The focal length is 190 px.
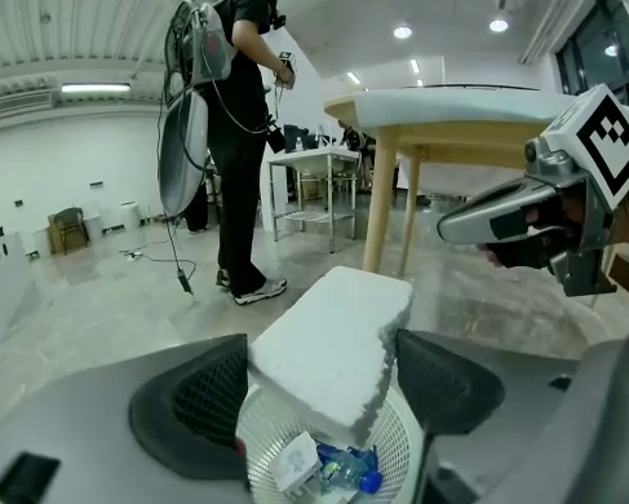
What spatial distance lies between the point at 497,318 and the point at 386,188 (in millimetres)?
825

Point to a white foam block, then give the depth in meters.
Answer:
(337, 348), 0.082 meters

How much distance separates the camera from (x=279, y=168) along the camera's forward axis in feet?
6.723

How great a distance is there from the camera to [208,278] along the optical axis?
1.182 meters

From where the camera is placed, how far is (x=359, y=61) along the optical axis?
5.181 meters

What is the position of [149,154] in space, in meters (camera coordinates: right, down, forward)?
(-3.680, -2.090, 3.278)

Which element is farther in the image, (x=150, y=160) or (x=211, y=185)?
(x=150, y=160)

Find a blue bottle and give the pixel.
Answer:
(351, 472)

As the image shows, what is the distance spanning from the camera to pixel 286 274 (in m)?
1.211

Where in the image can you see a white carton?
(296, 463)

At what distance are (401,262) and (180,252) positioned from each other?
1896 millimetres

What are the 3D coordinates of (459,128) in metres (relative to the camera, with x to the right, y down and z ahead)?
(0.276, -0.234, 0.276)

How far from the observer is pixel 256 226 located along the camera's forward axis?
2409 mm

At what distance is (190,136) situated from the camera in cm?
48.9

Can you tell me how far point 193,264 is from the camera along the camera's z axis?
140.0 cm

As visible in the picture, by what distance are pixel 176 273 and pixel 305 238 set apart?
1.172 meters

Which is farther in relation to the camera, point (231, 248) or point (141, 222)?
point (141, 222)

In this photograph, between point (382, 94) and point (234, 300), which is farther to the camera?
point (234, 300)

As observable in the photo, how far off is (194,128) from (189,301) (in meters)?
0.837

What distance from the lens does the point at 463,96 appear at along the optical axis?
215 mm
